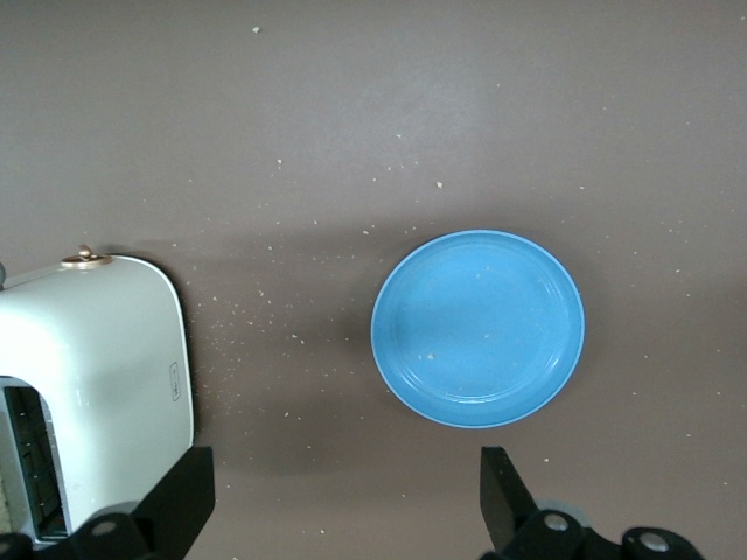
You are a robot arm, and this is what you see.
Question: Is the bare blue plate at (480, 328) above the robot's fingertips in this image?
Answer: Yes

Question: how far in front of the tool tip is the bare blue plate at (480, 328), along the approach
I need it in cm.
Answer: 27.9 centimetres

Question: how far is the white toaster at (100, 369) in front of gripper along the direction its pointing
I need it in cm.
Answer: 16.2 centimetres

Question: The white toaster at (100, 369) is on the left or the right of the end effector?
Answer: Left

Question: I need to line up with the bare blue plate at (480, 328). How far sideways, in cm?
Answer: 11.0 centimetres right

